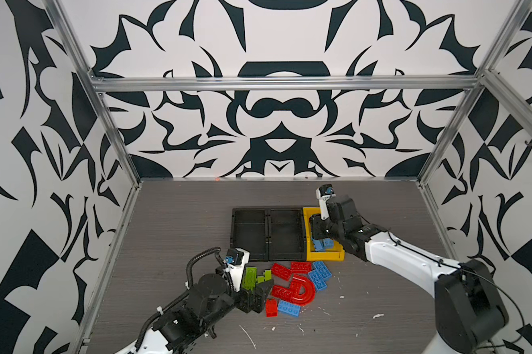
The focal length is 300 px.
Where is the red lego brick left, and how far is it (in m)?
(278, 270), 0.957 m
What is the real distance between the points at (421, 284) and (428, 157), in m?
0.836
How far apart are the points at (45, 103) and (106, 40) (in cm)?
25.2
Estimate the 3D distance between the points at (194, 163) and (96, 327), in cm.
66.9
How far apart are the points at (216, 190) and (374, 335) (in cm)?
77.5
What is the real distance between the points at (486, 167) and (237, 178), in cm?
87.3
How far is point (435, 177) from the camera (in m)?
1.235
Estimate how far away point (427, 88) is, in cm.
97.6
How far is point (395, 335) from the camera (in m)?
0.846
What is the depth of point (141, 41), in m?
0.869
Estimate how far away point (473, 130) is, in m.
0.997
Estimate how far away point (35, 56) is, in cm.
74.6
